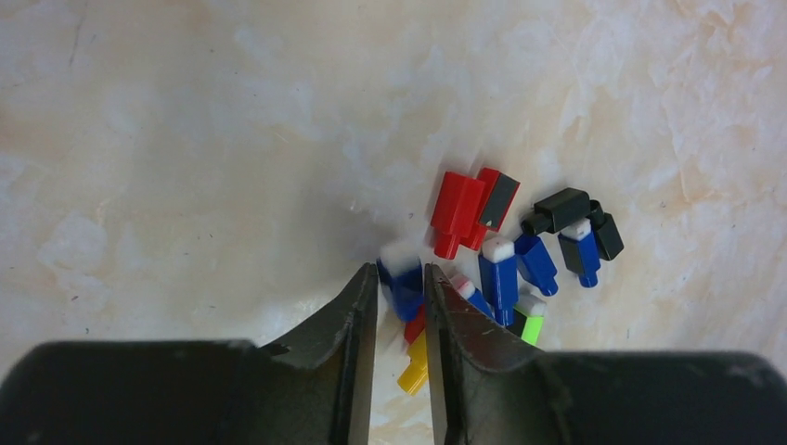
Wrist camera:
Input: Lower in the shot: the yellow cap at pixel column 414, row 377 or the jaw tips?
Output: the yellow cap at pixel column 414, row 377
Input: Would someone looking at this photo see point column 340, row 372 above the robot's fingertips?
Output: no
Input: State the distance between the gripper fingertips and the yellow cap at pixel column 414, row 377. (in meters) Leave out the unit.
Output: 0.041
